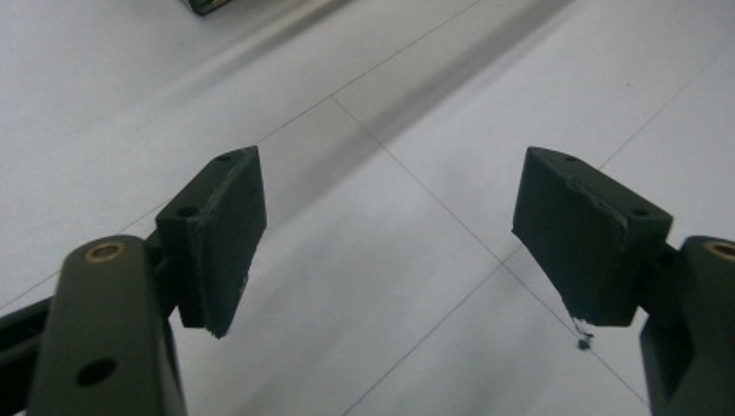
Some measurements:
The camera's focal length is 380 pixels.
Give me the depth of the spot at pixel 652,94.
~6.1 inches
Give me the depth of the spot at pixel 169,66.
~6.3 inches
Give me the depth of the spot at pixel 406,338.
~4.5 inches
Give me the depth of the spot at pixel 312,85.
~6.1 inches
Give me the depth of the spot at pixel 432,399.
~4.2 inches
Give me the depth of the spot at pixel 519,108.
~5.9 inches
